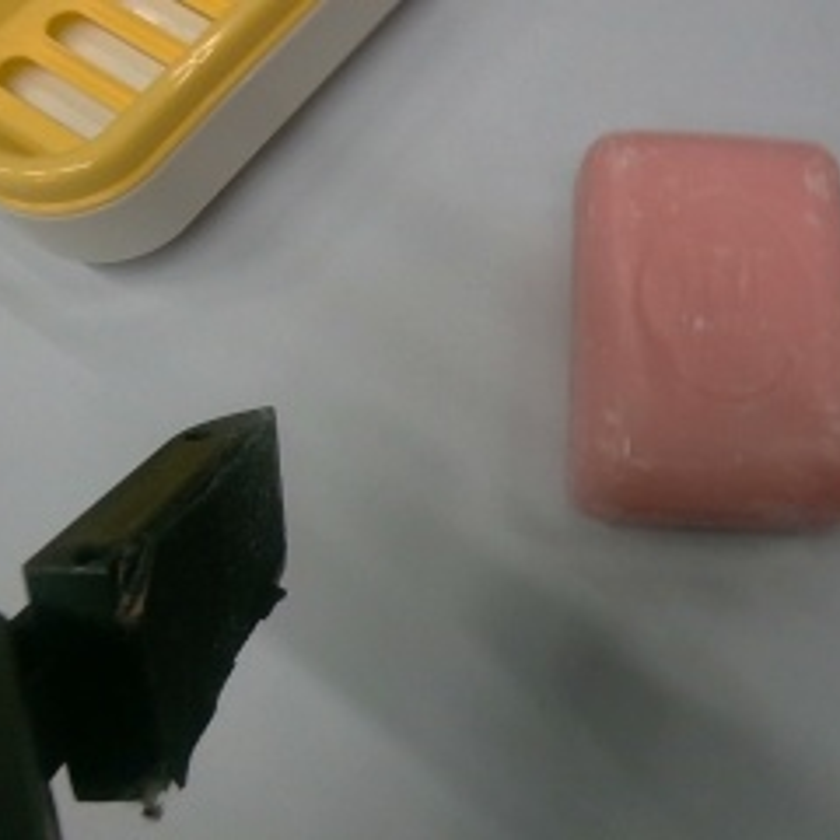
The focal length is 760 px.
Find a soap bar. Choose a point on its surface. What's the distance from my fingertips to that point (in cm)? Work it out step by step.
Where the fingertips would meet: pixel (562, 463), depth ≈ 11.2 cm
Soap bar: pixel (719, 327), depth ≈ 13.9 cm
Ahead = object depth − fingertip depth = 13.9 − 11.2 = 2.7 cm
Right of the fingertips ≈ 3.1 cm
Down from the fingertips ≈ -2.3 cm
Distance = √(ahead² + right² + down²) = √(2.7² + 3.1² + (-2.3)²) = 4.7 cm
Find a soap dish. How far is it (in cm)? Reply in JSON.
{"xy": [61, 106], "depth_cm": 17.7}
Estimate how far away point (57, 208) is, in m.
0.14
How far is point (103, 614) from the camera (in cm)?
5.9
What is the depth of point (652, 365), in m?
0.14
